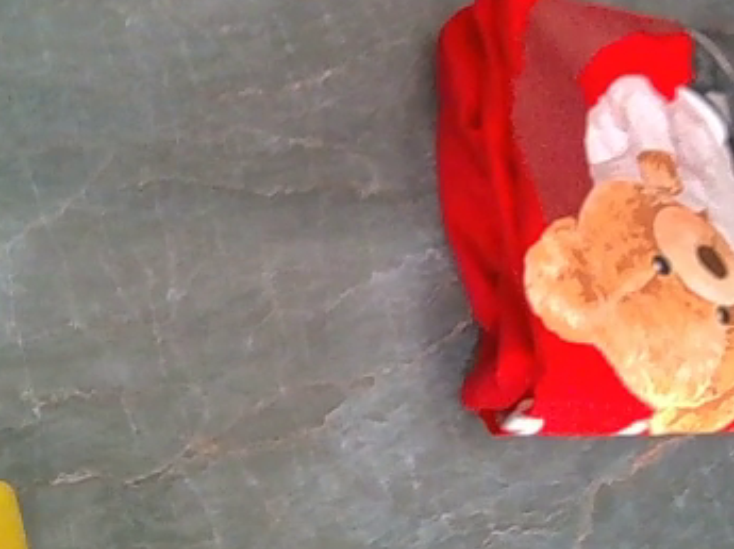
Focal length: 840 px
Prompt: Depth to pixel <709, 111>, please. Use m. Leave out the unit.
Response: 0.399

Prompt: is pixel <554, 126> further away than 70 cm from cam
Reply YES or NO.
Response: NO

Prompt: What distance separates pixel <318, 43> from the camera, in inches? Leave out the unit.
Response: 14.0

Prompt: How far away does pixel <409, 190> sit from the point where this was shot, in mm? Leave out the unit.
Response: 359

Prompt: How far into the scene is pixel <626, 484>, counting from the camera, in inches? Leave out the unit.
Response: 14.6

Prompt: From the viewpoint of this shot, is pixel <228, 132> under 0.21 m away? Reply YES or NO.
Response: NO

